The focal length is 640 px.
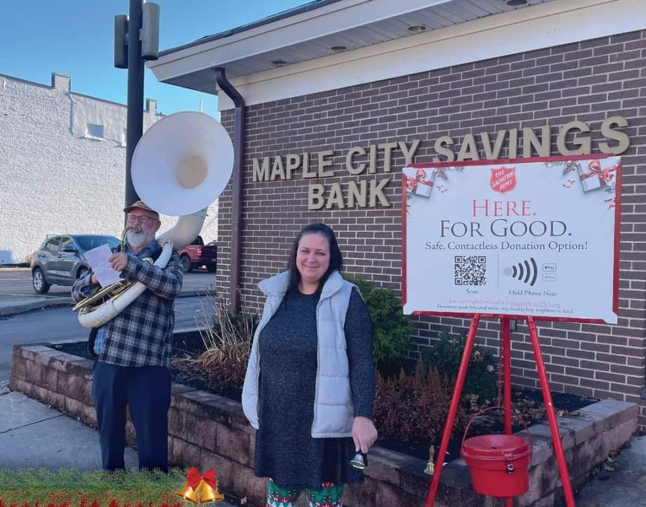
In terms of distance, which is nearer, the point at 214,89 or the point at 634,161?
the point at 634,161

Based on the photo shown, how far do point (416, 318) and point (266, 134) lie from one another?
3.06 metres

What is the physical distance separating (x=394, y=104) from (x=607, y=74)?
209 cm

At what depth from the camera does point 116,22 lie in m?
5.38

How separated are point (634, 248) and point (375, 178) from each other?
2609 mm

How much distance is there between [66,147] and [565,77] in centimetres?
2845

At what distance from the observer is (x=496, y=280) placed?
10.5 ft

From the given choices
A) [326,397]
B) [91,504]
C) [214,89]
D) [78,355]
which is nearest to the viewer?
[326,397]

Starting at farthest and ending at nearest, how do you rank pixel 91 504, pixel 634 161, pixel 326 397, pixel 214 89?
1. pixel 214 89
2. pixel 634 161
3. pixel 91 504
4. pixel 326 397

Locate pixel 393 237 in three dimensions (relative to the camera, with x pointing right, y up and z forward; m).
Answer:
(0.70, 0.16, 6.43)

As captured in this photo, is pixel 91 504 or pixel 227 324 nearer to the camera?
pixel 91 504

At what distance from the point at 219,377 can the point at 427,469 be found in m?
2.58

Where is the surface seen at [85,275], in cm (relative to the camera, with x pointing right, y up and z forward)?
(-144, -13, 388)

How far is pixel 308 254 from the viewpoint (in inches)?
109

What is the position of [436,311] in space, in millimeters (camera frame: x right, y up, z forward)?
(588, -300, 3330)

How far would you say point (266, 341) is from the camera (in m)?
2.75

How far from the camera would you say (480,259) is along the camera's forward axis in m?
3.23

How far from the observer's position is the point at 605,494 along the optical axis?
3.96 metres

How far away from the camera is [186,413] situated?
462 centimetres

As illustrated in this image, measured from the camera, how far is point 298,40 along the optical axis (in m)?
6.65

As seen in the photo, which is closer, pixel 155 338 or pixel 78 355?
pixel 155 338

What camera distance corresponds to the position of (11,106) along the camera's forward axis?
1091 inches

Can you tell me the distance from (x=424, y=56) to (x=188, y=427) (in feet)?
13.4
